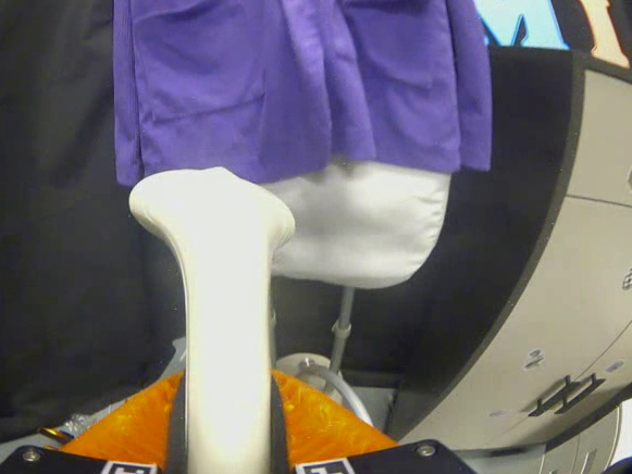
Q: Give me the depth of the purple shirt at column 280, row 13. Measure in centimeters. Reply in plain English.
A: About 25 cm from the camera.
Q: I want the one farther from the camera, the white dress form at column 372, row 225 or point column 272, row 33. Reply in plain English.
A: That's the white dress form at column 372, row 225.
Q: Which is nearer to us in this shot, point column 28, row 306 or the white garment steamer at column 220, row 307? Reply in plain English.
A: The white garment steamer at column 220, row 307 is nearer.
Q: Which is nearer in depth, point column 137, row 461 or point column 127, row 291? Reply in plain English.
A: It looks like point column 137, row 461 is nearer.
Q: Give me the range from the camera to point column 5, row 170. Measure in centimeters. Reply in plain English.
A: Somewhere near 55 cm.
Q: How far is point column 358, row 163 from me, looking through this camera in centimeters? Reply in plain English.
A: About 30 cm.
